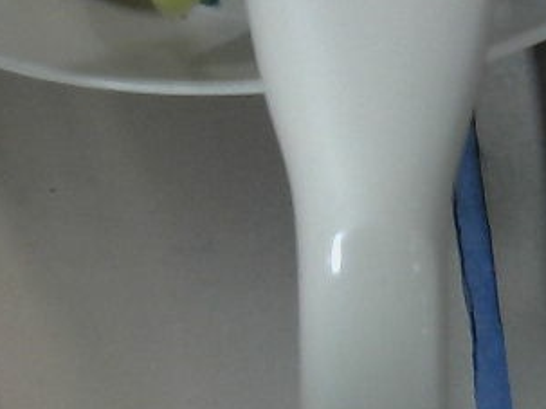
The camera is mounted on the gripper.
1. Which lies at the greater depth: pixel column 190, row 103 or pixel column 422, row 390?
pixel column 190, row 103
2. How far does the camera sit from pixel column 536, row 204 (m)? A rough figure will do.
0.20 meters
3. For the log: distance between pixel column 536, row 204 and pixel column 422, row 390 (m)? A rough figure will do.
0.09 meters
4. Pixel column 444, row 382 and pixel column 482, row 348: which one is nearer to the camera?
pixel column 444, row 382
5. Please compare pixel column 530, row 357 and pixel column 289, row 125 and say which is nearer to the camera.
pixel column 289, row 125
